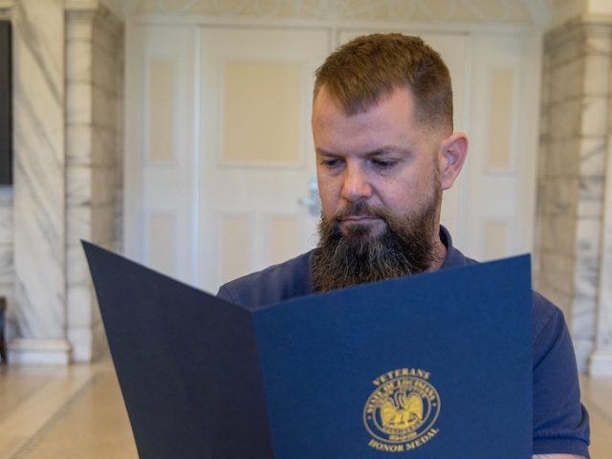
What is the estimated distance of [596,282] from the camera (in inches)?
165

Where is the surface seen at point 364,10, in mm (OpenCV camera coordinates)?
(409, -1526, 4691)

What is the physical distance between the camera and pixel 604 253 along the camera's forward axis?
4.14 metres

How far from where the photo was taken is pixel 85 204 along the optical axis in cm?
414

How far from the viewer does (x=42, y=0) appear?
3996mm

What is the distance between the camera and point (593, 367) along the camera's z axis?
4.22m

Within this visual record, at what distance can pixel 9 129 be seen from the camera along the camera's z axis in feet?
13.3

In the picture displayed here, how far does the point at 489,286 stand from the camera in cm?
66

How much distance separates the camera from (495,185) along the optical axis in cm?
480

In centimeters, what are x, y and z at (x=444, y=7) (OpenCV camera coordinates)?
(96, -155, 470)

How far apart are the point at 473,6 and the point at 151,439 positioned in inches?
177

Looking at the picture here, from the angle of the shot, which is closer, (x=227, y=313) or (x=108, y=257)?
(x=227, y=313)

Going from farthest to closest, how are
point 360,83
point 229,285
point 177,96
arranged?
point 177,96, point 229,285, point 360,83

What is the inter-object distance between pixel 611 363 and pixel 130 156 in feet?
11.4

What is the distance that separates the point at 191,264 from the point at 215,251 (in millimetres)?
191

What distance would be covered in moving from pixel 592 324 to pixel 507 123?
58.6 inches

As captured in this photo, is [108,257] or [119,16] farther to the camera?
[119,16]

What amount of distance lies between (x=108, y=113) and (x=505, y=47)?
2765 millimetres

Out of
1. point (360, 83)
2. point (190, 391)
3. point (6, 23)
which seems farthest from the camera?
point (6, 23)

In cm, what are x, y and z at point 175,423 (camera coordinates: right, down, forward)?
(-15, 22, 78)

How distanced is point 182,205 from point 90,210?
0.77 m

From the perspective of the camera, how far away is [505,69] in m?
4.73

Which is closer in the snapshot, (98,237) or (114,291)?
(114,291)
